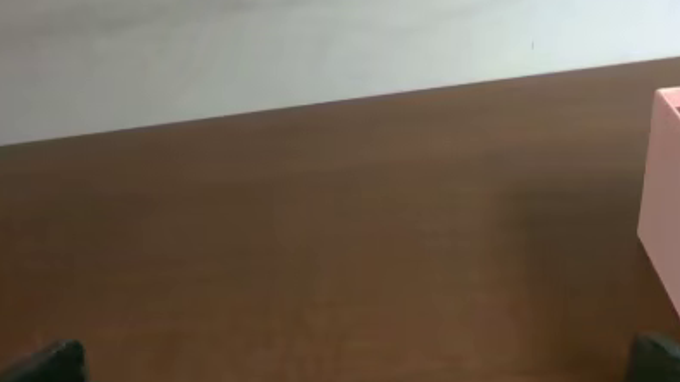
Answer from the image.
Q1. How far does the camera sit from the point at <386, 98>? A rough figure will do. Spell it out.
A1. Sixty-one centimetres

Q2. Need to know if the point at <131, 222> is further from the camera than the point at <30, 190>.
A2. No

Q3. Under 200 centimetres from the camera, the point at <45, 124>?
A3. Yes

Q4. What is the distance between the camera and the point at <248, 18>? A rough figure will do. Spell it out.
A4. Fifty-nine centimetres

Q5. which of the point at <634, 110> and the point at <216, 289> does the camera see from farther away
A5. The point at <634, 110>

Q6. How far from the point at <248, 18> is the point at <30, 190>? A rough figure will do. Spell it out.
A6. Twenty-eight centimetres

